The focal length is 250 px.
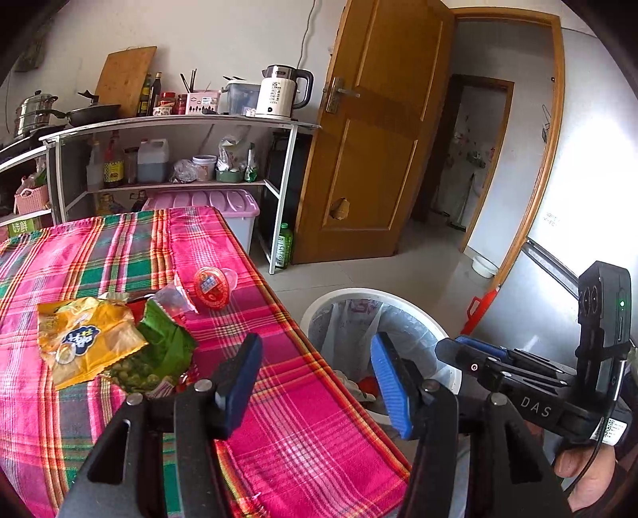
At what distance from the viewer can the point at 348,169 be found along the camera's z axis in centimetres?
112.9

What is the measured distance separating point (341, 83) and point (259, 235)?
3.042ft

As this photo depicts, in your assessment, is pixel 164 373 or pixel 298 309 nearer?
pixel 164 373

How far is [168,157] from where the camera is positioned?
925mm

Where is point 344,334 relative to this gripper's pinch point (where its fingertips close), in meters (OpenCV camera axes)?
(0.050, 0.069, 0.283)

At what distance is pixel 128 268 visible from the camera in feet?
0.850

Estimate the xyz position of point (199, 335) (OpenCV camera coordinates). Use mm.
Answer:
(-109, 58, 209)

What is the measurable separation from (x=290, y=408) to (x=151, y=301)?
0.135 m

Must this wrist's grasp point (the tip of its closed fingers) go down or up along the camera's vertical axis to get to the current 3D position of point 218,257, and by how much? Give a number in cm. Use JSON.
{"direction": "up", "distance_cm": 5.8}

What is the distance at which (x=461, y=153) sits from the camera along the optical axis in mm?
2569

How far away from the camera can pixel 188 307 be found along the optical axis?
0.690 ft

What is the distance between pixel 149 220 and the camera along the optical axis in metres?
0.375

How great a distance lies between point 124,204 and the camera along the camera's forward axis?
951 millimetres

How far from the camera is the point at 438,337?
352 millimetres

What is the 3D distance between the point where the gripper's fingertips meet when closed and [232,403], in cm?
6.7

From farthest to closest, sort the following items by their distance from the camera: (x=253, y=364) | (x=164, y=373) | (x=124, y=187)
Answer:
(x=124, y=187) → (x=164, y=373) → (x=253, y=364)

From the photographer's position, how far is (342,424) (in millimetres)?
165

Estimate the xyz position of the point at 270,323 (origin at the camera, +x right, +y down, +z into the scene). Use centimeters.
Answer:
(-4.6, 5.1, 24.6)

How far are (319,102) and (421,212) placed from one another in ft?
6.744

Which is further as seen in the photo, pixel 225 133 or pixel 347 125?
pixel 225 133

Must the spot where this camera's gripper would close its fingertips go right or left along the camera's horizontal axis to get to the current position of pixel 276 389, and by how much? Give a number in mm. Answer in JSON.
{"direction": "left", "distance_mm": 32}

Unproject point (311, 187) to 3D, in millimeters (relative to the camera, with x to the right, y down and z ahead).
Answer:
(-18, -408, 1106)

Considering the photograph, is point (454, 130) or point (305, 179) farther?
point (454, 130)

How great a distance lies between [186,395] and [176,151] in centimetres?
134.5

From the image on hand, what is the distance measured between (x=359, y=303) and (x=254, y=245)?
106.1cm

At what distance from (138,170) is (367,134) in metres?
1.127

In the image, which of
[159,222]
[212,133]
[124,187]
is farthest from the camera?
[212,133]
